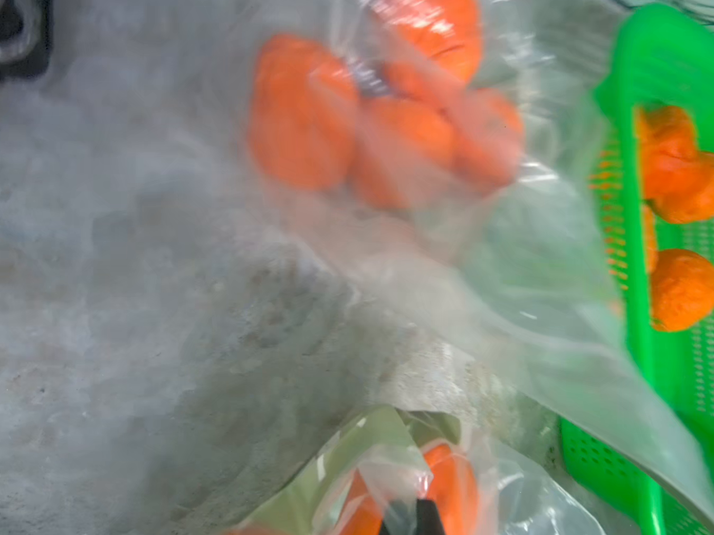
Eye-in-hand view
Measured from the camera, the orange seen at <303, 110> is 17cm away.
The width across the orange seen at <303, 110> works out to 5cm.
